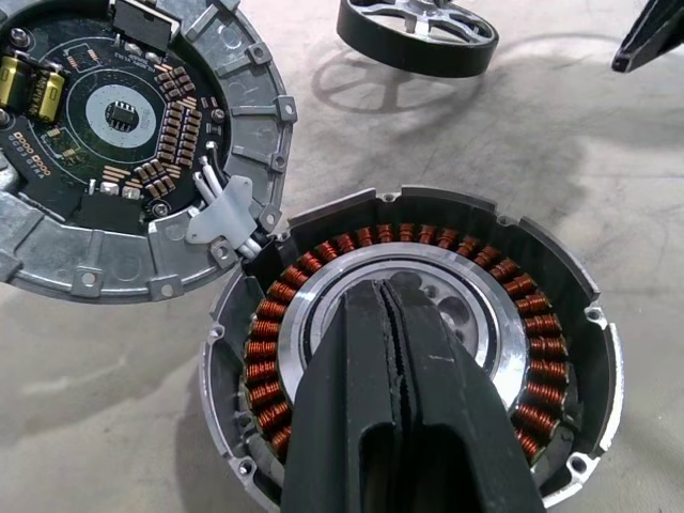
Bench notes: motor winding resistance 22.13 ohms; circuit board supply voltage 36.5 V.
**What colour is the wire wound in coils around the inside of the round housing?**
Copper orange

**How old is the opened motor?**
I can't tell the motor's age from a photo.

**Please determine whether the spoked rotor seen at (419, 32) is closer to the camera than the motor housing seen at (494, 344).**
No.

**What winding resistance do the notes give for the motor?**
The notes give a winding resistance of 22.13 ohms.

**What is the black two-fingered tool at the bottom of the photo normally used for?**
Gripping and picking up objects

